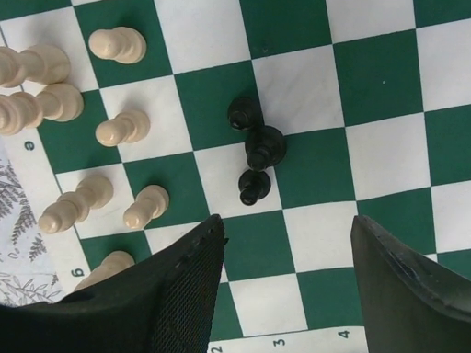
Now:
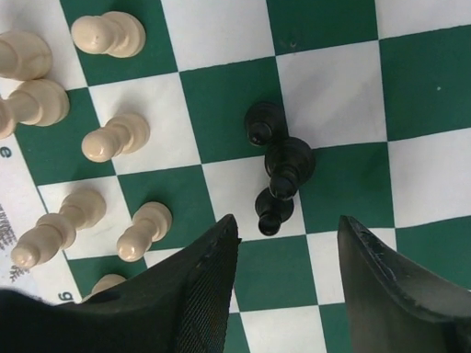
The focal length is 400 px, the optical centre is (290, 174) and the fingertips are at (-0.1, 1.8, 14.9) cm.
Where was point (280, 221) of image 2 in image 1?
[259, 195]
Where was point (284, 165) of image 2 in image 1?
[259, 145]
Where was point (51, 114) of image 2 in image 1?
[70, 110]
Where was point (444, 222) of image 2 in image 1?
[397, 195]
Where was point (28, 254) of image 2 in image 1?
[52, 222]
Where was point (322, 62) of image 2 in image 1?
[289, 64]
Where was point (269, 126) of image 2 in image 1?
[246, 114]
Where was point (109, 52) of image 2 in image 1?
[117, 59]
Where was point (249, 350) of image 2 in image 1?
[238, 318]
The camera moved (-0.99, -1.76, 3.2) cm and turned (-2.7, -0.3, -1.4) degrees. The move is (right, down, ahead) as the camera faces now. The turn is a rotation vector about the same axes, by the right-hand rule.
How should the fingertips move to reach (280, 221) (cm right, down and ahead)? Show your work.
In image 1: (259, 195)
Lens distortion: small
Without the rotation = (259, 195) rotated by (2.7, 0.3, 1.4) degrees = (261, 175)
Shift in y = 175 - 221 = -46 px
Pixels from centre = 175 - 174 = 1 px
Depth = (focal length * move down - pixels from centre * move ahead) / shift = (400 * (-1.76) - 1 * 3.2) / (-46) = (-704 - 3.2) / (-46) = -707.2 / (-46) = 15.4 cm
Right of the camera = (x - centre x) * depth / focal length = (280 - 290) * 15.4 / 400 = -0.4 cm
Down from the camera = (y - centre y) * depth / focal length = (221 - 174) * 15.4 / 400 = 1.8 cm
Offset = (right, down, depth) - fingertips = (-0.4, 1.8, 15.4) - (-0.1, 1.8, 14.9) = (-0.3, 0.0, 0.5) cm
Between the fingers? yes
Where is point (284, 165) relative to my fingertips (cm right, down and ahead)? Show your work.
In image 1: (259, 145)
Lens distortion: small
Without the rotation = (259, 145) rotated by (2.7, 0.3, 1.4) degrees = (262, 125)
Shift in y = 125 - 165 = -40 px
Pixels from centre = 125 - 174 = -49 px
Depth = (focal length * move down - pixels from centre * move ahead) / shift = (400 * (-1.76) - (-49) * 3.2) / (-40) = (-704 - (-156.8)) / (-40) = -547.2 / (-40) = 13.7 cm
Right of the camera = (x - centre x) * depth / focal length = (284 - 290) * 13.7 / 400 = -0.2 cm
Down from the camera = (y - centre y) * depth / focal length = (165 - 174) * 13.7 / 400 = -0.3 cm
Offset = (right, down, depth) - fingertips = (-0.2, -0.3, 13.7) - (-0.1, 1.8, 14.9) = (-0.1, -2.1, -1.2) cm
Between the fingers? no
